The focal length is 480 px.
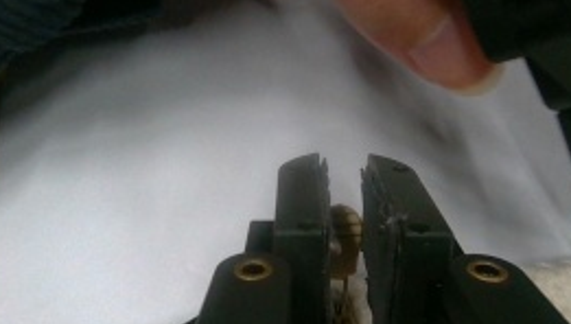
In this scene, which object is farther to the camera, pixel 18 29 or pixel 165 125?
pixel 165 125

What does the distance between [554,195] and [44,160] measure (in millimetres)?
151

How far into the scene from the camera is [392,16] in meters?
0.08

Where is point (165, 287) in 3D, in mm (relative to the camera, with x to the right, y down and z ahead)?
(-32, 33, 125)

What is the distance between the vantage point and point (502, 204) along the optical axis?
13.4 centimetres

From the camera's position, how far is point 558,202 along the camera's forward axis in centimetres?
13.4

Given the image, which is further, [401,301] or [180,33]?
[180,33]

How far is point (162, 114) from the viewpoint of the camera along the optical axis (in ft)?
0.50

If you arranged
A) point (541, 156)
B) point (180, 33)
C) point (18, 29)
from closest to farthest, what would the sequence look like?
point (18, 29) < point (541, 156) < point (180, 33)

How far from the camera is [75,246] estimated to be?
132 mm

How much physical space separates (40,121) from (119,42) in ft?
0.12

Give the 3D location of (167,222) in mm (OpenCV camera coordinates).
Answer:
(-33, 17, 135)

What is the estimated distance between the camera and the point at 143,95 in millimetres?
156

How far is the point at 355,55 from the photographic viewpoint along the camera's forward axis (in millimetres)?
162

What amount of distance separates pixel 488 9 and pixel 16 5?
103 mm

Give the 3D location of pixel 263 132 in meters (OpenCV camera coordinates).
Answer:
(-0.007, -0.009, 0.148)

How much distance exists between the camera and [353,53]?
162 millimetres

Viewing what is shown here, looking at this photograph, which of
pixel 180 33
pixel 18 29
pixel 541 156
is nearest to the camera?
pixel 18 29

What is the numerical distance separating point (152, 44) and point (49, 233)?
0.236 feet

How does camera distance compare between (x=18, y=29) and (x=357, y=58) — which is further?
(x=357, y=58)

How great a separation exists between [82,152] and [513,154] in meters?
0.13

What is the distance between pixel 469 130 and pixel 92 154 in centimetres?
11.6

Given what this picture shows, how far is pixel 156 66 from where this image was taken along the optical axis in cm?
16.2
